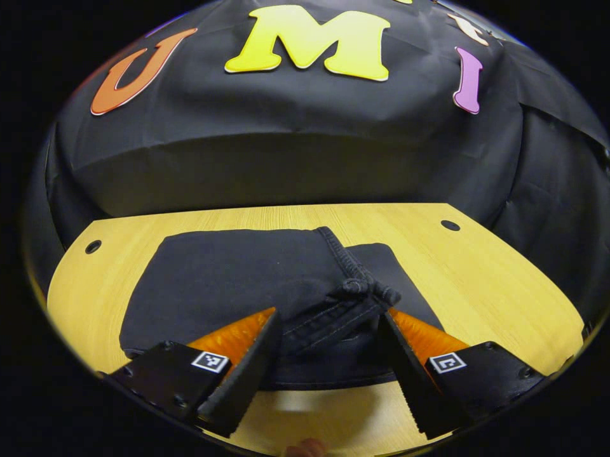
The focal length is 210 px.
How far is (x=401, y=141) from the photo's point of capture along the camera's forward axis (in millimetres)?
397

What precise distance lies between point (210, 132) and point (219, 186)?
12.9cm

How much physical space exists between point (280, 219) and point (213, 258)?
6.95 inches

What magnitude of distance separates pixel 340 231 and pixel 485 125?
2.146 feet

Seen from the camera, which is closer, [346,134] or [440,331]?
[440,331]

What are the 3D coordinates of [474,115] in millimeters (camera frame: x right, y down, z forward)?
(498, -412, 361)

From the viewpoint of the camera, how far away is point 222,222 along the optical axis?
360 millimetres

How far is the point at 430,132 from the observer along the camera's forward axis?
0.391 m

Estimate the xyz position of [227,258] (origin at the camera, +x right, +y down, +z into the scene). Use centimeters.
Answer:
(-9.5, 4.0, 23.2)

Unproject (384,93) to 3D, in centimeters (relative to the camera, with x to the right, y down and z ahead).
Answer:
(15.3, -33.1, 31.9)

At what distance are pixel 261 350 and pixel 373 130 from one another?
452 millimetres

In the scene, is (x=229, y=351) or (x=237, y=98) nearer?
(x=229, y=351)

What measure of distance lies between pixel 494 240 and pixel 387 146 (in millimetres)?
419

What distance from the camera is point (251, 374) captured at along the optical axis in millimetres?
73

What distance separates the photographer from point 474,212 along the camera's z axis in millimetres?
611

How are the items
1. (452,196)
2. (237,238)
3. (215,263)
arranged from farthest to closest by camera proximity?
(452,196) → (237,238) → (215,263)

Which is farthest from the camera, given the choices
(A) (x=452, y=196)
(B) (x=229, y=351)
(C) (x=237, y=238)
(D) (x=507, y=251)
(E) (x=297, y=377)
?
(A) (x=452, y=196)

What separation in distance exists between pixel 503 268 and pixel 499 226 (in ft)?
1.893

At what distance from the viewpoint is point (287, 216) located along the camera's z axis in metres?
0.397

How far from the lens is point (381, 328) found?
0.403ft

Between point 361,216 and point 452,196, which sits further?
point 452,196

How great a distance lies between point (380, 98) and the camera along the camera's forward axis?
1.067ft

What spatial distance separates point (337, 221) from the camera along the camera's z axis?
38.5cm
